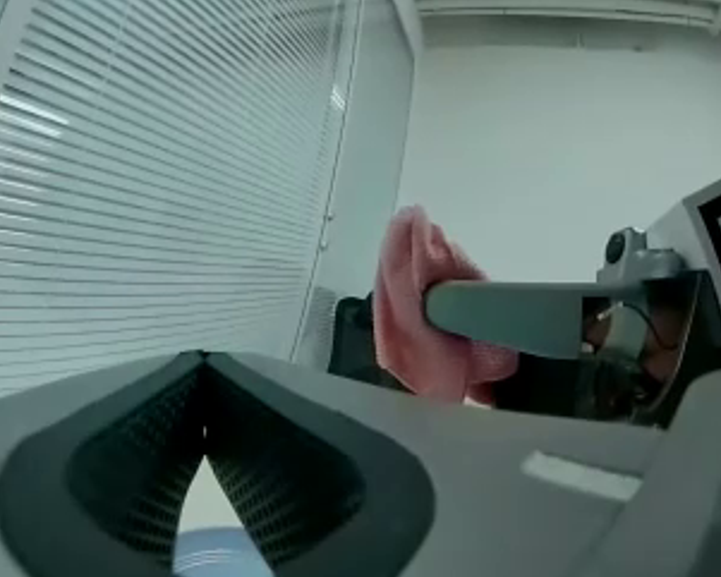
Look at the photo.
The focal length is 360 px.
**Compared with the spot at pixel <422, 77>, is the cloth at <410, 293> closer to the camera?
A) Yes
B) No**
A

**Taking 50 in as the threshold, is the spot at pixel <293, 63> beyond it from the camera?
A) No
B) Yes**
A

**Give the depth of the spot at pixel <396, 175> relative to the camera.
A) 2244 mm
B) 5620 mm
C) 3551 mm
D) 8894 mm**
A

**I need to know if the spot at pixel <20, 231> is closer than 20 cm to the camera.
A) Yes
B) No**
B

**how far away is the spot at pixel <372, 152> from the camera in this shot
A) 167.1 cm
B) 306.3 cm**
A

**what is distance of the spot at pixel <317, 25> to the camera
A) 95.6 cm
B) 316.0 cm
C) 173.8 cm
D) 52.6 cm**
A

